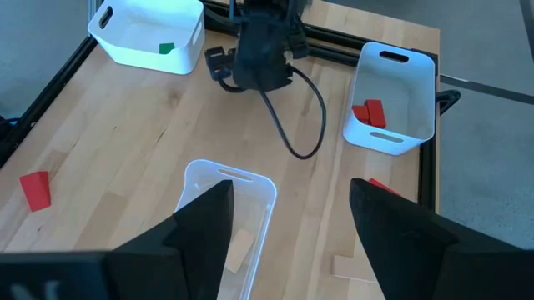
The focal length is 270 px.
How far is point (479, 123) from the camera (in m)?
1.486
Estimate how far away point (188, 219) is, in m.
0.071
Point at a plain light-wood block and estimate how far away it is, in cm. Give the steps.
Position in the image: (244, 238)
Edge pixels: (227, 268), (247, 232)
Size in the image = √((247 − 227)² + (268 − 232)²) = 41 px
Physical size ≈ 6.0 cm
Depth = focal length × physical size / size in the image = 270 × 6.0 / 41 = 39.5 cm
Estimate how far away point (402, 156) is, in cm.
51.5
